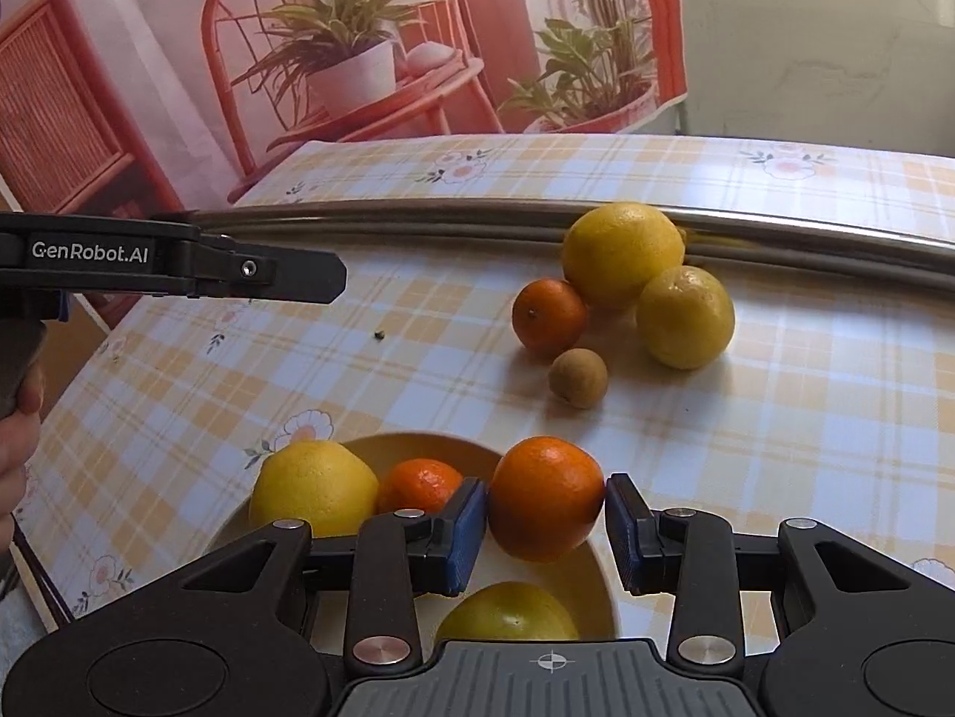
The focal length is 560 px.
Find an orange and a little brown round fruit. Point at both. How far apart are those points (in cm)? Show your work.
Orange: pixel (543, 487), depth ≈ 13.0 cm
Little brown round fruit: pixel (577, 377), depth ≈ 24.8 cm
Offset across the image ≈ 2.7 cm
Depth offset = 24.8 − 13.0 = 11.8 cm
Distance = √(offset across the image² + depth offset²) = √(2.7² + 11.8²) = 12.1 cm
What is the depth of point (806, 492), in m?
0.203
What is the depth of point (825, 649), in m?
0.053
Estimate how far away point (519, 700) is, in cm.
5.0
